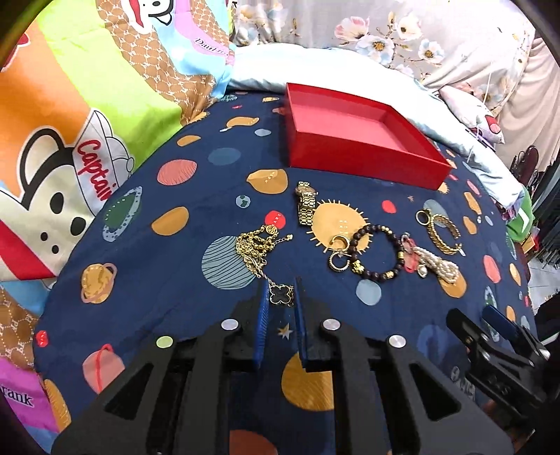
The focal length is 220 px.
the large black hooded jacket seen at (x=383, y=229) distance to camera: Not found
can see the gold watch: Yes
